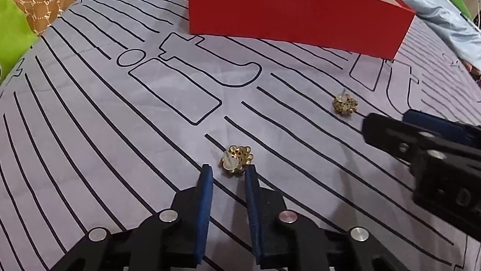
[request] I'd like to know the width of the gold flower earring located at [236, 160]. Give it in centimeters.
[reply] The width across the gold flower earring located at [236, 160] works out to 1.7 cm.
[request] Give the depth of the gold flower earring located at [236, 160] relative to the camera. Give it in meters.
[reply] The gold flower earring located at [236, 160] lies at roughly 0.130 m from the camera.
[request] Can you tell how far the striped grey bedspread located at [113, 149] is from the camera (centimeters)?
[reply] The estimated depth of the striped grey bedspread located at [113, 149] from the camera is 13.3 cm.
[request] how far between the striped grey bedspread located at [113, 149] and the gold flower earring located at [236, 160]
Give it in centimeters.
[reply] A string stretched from the striped grey bedspread located at [113, 149] to the gold flower earring located at [236, 160] would measure 7.6 cm.
